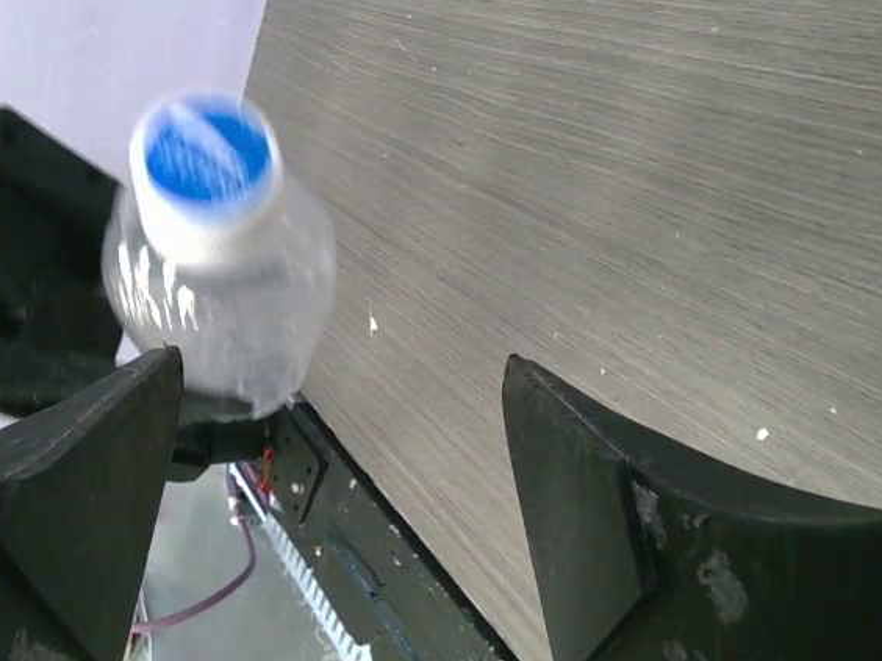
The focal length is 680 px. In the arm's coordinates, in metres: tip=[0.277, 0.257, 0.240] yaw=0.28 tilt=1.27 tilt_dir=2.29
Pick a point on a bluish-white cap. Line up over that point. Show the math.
Bluish-white cap: at (204, 153)
Where the gripper would land: (784, 382)
Error right in the picture: about -0.001 m
Error up in the picture: about 0.042 m
Picture right, in the arm's axes = (cos(yaw), sin(yaw)) = (cos(0.28), sin(0.28)) = (0.961, 0.276)
Picture up, in the arm's axes = (-sin(yaw), cos(yaw)) = (-0.276, 0.961)
Move = error right * picture right + error up * picture up = -0.001 * (0.961, 0.276) + 0.042 * (-0.276, 0.961) = (-0.013, 0.040) m
Goal = tip + move = (0.277, 0.257) + (-0.013, 0.040) = (0.264, 0.297) m
Distance to move = sqrt((-0.013)^2 + 0.040^2) = 0.042 m
Lined up already (within 0.02 m)? 0.042 >= 0.02, so no
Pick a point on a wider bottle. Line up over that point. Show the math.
Wider bottle: at (222, 232)
Where the gripper would land: (784, 382)
Error right in the picture: about -0.004 m
Error up in the picture: about 0.027 m
Picture right, in the arm's axes = (cos(yaw), sin(yaw)) = (cos(0.28), sin(0.28)) = (0.961, 0.276)
Picture up, in the arm's axes = (-sin(yaw), cos(yaw)) = (-0.276, 0.961)
Move = error right * picture right + error up * picture up = -0.004 * (0.961, 0.276) + 0.027 * (-0.276, 0.961) = (-0.011, 0.025) m
Goal = tip + move = (0.277, 0.257) + (-0.011, 0.025) = (0.266, 0.282) m
Distance to move = sqrt((-0.011)^2 + 0.025^2) = 0.027 m
Lined up already (within 0.02 m)? 0.027 >= 0.02, so no
